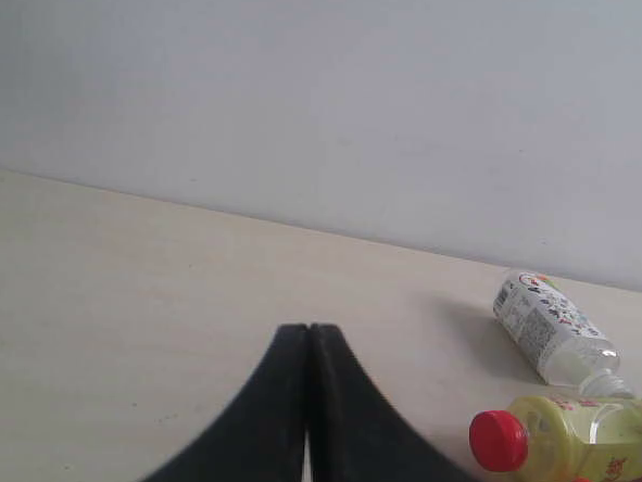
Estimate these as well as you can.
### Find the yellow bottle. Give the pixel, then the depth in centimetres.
(565, 435), 35.3 cm

